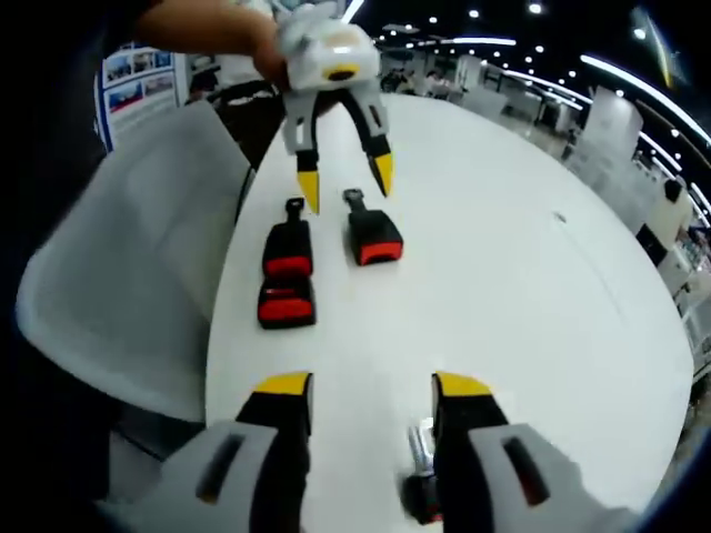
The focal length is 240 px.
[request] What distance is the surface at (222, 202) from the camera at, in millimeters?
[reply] It's about 303 mm away.
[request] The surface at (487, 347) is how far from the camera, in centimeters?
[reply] About 19.6 cm from the camera.
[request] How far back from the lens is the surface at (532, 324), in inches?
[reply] 8.3 in from the camera.
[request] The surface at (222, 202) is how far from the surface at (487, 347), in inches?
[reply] That's roughly 15.5 in.
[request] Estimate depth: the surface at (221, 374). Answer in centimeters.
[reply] Somewhere near 16.5 cm.
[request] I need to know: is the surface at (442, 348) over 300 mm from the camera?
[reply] No.
